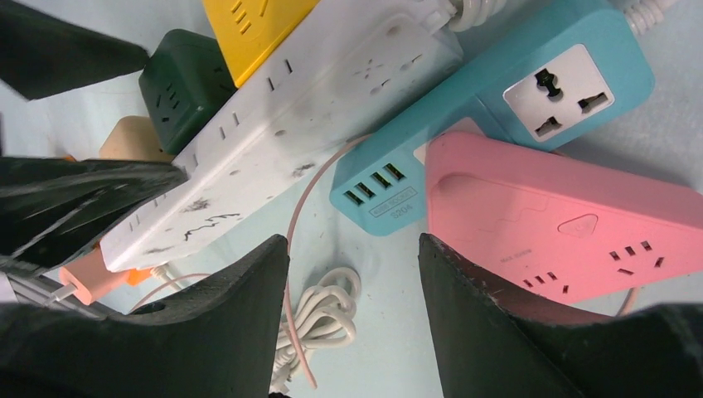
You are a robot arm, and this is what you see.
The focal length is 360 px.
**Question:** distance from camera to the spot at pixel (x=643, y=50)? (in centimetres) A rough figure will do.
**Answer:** 17 centimetres.

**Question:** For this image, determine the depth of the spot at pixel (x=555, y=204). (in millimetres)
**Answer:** 154 millimetres.

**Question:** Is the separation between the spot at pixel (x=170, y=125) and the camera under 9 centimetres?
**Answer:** No.

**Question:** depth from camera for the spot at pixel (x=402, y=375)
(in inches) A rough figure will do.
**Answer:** 12 inches.

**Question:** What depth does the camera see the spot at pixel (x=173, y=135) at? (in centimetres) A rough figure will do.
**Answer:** 22 centimetres.

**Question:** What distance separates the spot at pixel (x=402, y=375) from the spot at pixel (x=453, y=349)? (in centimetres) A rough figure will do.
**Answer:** 24 centimetres.

